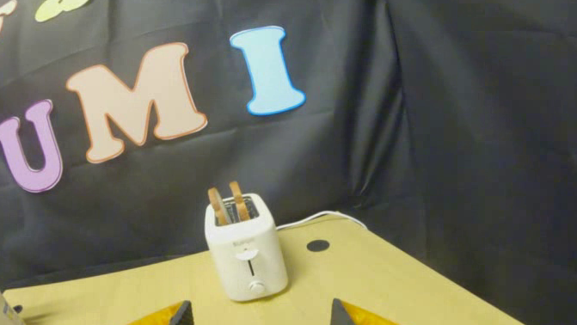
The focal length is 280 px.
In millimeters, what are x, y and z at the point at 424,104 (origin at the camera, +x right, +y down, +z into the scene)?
(418, -212, 756)

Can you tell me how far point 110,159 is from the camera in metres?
0.629

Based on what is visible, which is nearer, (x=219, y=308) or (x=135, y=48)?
(x=219, y=308)

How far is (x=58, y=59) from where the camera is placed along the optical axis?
528 millimetres

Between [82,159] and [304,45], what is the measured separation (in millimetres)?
734

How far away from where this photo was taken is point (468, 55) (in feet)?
1.895

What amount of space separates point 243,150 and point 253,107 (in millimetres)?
136

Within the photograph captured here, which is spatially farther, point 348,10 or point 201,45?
point 348,10

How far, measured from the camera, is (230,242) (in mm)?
398

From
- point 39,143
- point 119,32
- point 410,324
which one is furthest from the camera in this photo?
point 119,32

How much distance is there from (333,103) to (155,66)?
51.0 centimetres

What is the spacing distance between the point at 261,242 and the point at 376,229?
0.514 meters

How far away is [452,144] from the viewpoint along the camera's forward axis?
697 millimetres

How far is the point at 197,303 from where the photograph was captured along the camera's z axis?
428 mm

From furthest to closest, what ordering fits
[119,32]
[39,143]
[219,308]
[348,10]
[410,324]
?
[348,10], [119,32], [39,143], [219,308], [410,324]

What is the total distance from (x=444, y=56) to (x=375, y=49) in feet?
0.748

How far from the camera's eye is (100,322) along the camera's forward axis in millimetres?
355

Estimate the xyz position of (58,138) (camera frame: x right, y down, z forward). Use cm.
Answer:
(-63.3, -10.2, 56.2)

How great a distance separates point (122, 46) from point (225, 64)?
1.027 ft

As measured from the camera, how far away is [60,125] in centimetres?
56.2

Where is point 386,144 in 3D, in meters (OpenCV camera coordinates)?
(0.300, -0.067, 0.801)

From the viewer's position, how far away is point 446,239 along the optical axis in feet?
2.441

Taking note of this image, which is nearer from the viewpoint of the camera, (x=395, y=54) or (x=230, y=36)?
(x=230, y=36)
